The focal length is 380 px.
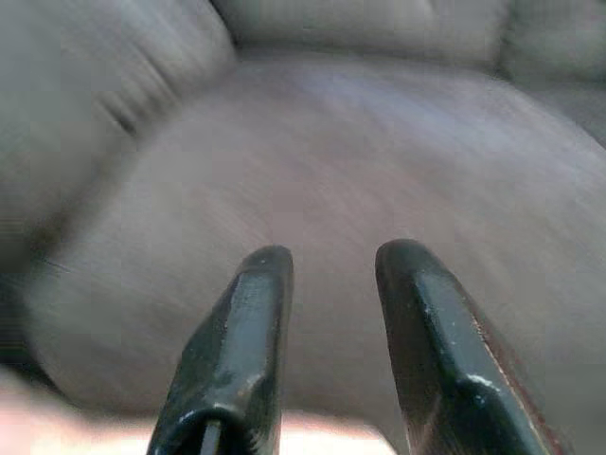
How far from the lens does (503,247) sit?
0.923ft

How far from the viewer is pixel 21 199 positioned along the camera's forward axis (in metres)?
0.217

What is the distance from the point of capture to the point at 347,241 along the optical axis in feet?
0.885

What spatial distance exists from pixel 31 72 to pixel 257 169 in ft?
0.510

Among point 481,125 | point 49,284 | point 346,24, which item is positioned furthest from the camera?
point 346,24

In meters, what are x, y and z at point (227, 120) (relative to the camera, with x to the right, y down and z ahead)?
(-0.070, -0.093, 0.363)

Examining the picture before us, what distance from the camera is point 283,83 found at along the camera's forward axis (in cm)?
47.4

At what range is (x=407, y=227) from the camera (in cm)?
28.0

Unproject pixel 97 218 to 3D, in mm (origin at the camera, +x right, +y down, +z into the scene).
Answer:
(-141, 0, 263)

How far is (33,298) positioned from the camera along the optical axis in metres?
0.251

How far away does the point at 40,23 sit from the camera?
0.260m

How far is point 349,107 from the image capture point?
406 mm

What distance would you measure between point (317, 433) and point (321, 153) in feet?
0.703

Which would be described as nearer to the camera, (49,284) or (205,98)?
(49,284)

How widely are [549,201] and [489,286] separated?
0.369 feet

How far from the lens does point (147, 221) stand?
0.266 m

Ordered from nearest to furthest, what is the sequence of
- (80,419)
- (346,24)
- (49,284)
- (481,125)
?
(49,284), (80,419), (481,125), (346,24)

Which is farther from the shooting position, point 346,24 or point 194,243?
point 346,24

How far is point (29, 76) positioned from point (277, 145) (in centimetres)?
17.5

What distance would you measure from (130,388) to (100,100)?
0.210m

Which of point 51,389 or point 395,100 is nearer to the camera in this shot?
point 51,389

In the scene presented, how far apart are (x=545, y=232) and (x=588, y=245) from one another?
35 millimetres

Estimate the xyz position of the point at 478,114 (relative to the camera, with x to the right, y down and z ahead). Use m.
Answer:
(0.209, -0.124, 0.450)
